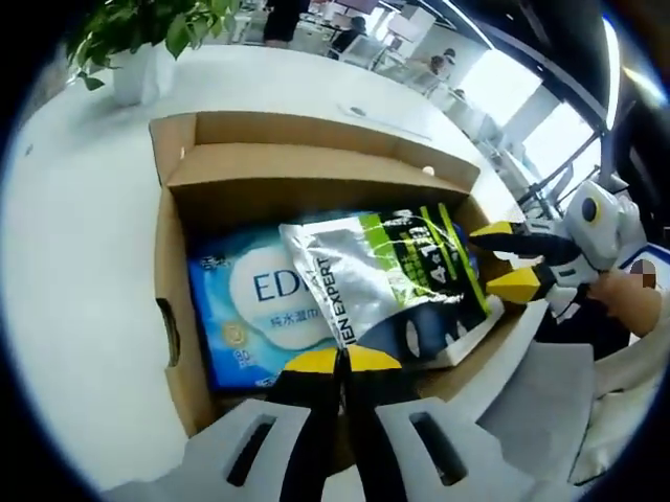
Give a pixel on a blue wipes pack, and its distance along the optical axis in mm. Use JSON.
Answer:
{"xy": [247, 323], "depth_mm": 128}

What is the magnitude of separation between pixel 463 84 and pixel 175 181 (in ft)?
19.303

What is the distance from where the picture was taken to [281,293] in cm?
14.1

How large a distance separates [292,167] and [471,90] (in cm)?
570.1

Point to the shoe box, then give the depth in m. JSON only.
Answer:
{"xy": [178, 260], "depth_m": 0.097}

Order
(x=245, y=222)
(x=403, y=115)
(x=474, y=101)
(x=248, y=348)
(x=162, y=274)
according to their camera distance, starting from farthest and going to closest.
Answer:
(x=474, y=101), (x=403, y=115), (x=245, y=222), (x=248, y=348), (x=162, y=274)

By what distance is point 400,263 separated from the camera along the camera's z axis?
16.0cm

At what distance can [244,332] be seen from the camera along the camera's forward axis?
0.408 feet

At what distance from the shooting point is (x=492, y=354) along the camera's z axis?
4.93 inches

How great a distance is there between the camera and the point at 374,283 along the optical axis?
0.487ft

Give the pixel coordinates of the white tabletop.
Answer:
(73, 208)

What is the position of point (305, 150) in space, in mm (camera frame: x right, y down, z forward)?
(-42, -110, 225)

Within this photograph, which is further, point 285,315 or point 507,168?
point 507,168

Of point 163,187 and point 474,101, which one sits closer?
point 163,187

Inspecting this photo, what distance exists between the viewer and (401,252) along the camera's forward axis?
0.540ft

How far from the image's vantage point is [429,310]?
148mm

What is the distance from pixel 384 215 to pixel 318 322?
0.098 meters

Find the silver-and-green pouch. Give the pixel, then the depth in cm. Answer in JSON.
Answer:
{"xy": [382, 283], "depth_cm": 14.9}

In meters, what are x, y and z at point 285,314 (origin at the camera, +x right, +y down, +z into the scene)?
(-0.038, 0.043, 0.138)

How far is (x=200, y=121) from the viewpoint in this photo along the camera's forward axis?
0.176 m

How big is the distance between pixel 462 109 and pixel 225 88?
4953 mm
